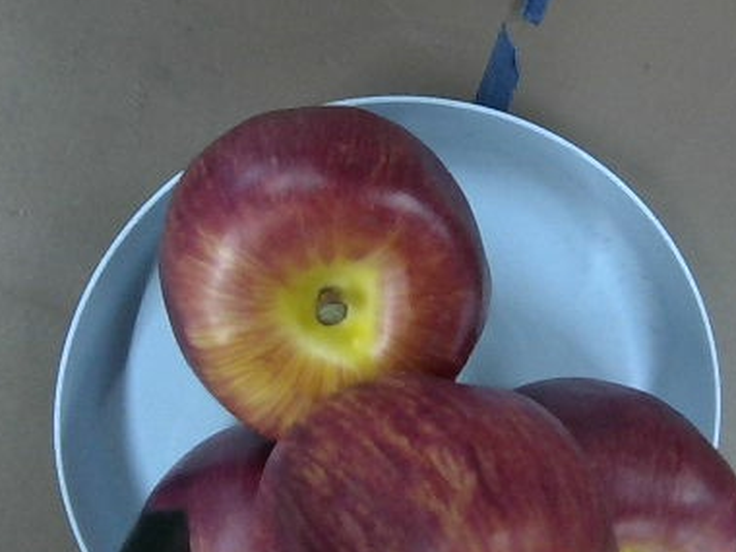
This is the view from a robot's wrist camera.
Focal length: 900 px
Judging from the image, how far is the surface at (x=378, y=483) from the surface at (x=4, y=198) (metres)?

0.155 metres

closer one? the surface at (x=556, y=62) / the surface at (x=378, y=483)

the surface at (x=378, y=483)

Nearer to camera: the surface at (x=4, y=198), or the surface at (x=341, y=365)?

the surface at (x=341, y=365)

Tell me the distance between the camera and the surface at (x=485, y=498). [metres]

0.146 metres

What depth does the camera see the surface at (x=498, y=299) at (metres)?

0.261 metres

What's the range from the camera to the surface at (x=97, y=399) (metres)?

0.255 metres

How much is the distance from the surface at (x=485, y=498) to the surface at (x=556, y=62) (metres)?

0.145 metres

